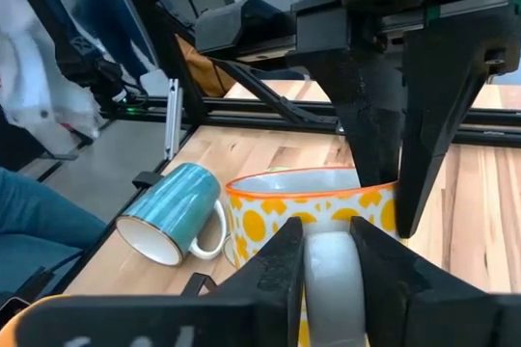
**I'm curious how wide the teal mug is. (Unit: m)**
0.13 meters.

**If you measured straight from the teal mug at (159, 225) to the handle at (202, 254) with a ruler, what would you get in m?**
0.07 meters.

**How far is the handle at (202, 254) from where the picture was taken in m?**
0.41 meters.

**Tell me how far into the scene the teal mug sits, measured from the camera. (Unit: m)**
0.37 meters.

